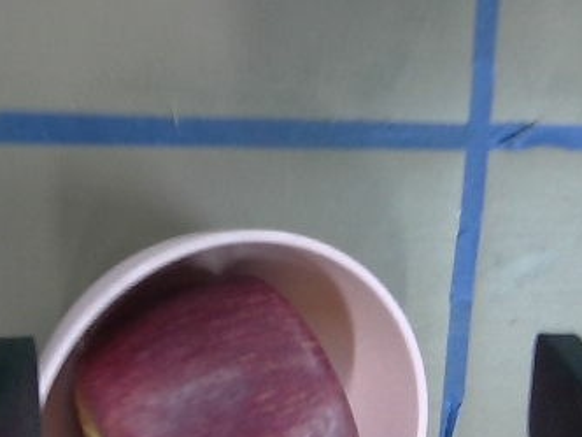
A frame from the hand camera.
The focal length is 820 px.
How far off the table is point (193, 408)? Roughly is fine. ~51 millimeters
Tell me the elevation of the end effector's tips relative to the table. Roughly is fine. ~112 millimeters
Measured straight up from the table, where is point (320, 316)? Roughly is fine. ~25 millimeters
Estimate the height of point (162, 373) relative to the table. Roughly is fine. ~47 millimeters
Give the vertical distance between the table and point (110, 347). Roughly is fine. ~34 millimeters
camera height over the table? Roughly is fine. ~251 millimeters
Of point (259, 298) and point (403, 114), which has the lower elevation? Point (403, 114)
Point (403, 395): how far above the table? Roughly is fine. ~43 millimeters
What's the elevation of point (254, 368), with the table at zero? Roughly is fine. ~50 millimeters
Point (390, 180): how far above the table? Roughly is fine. ~0 millimeters
